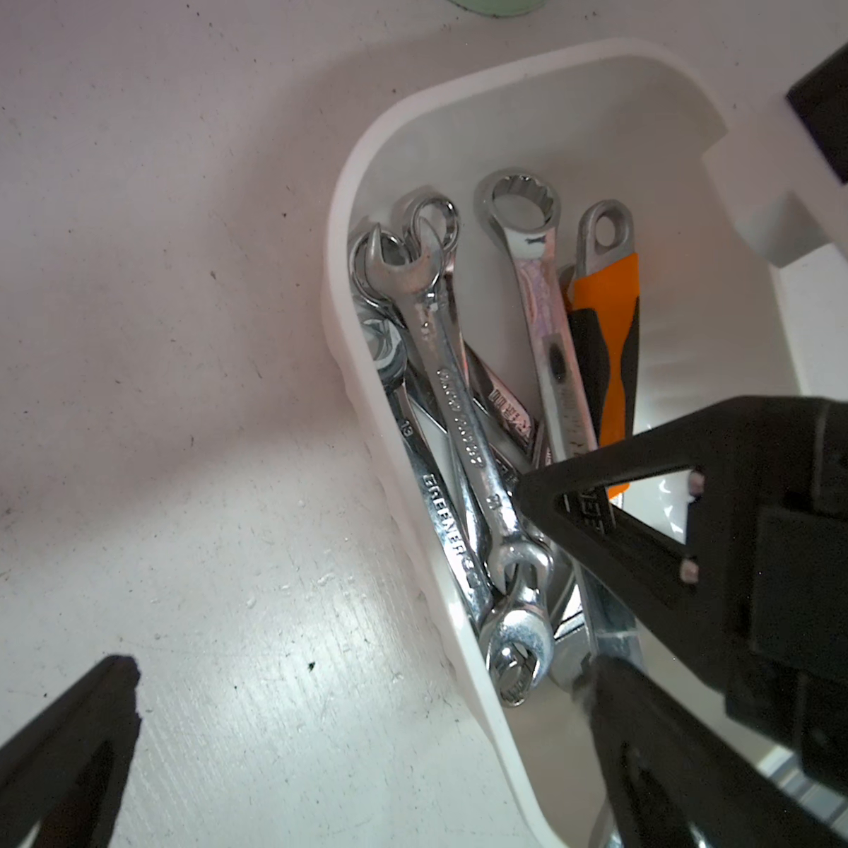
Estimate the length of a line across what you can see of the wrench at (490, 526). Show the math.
Real span ≈ 17.7 cm
Endpoints: (407, 262), (540, 681)
Apparent span = √((540 - 407)² + (681 - 262)²) = 440 px
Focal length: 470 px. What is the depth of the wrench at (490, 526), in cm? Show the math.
Depth = focal length · real span / apparent span = 470 · 17.7 / 440 = 18.9 cm
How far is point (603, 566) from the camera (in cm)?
13.3
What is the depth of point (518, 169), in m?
0.209
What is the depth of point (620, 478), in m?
0.139
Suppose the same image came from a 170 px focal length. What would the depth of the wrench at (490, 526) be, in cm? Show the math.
Depth = focal length · real span / apparent span = 170 · 17.7 / 440 = 6.8 cm
